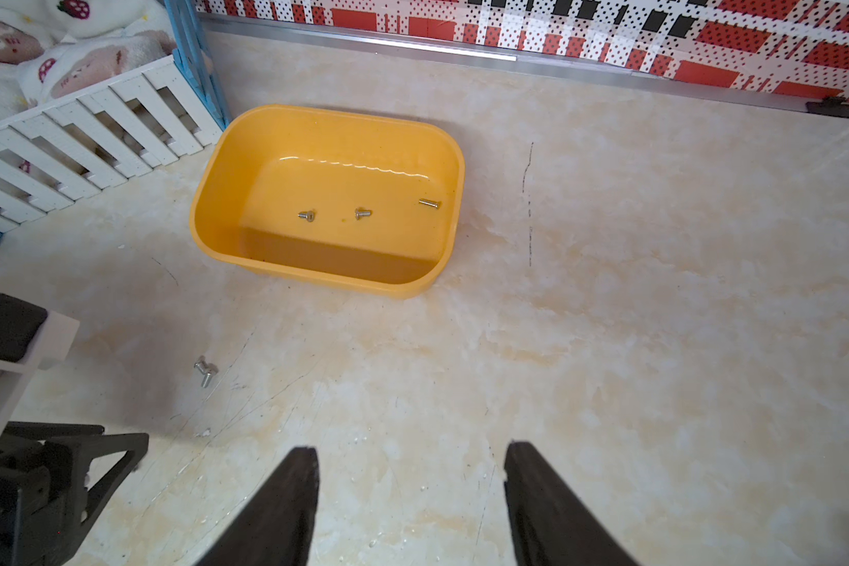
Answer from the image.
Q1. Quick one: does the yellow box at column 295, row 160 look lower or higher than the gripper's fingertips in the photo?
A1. The yellow box at column 295, row 160 is higher in the photo.

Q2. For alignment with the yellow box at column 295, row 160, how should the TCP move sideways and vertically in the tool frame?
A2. Needs 13.2 centimetres left and 1.9 centimetres up to point at the yellow box.

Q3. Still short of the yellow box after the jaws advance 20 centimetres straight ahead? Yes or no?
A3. Yes.

